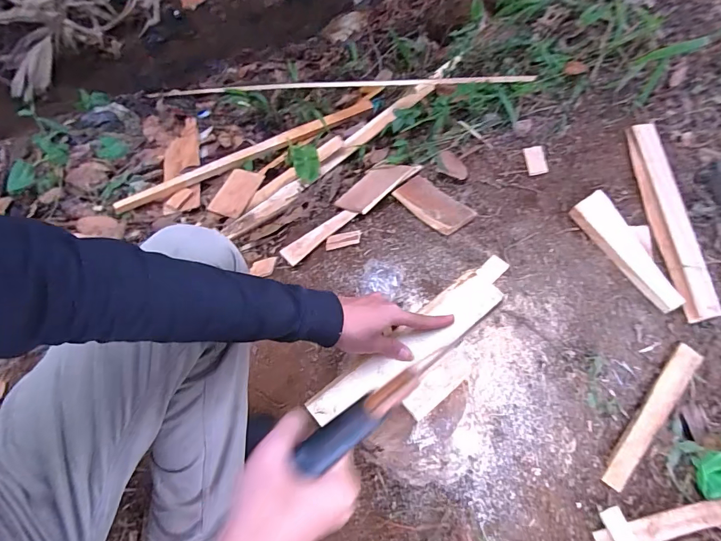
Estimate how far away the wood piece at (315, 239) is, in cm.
90.0
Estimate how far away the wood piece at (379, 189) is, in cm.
97.7
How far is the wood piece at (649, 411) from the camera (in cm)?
73.1
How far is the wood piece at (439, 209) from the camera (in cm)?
89.4
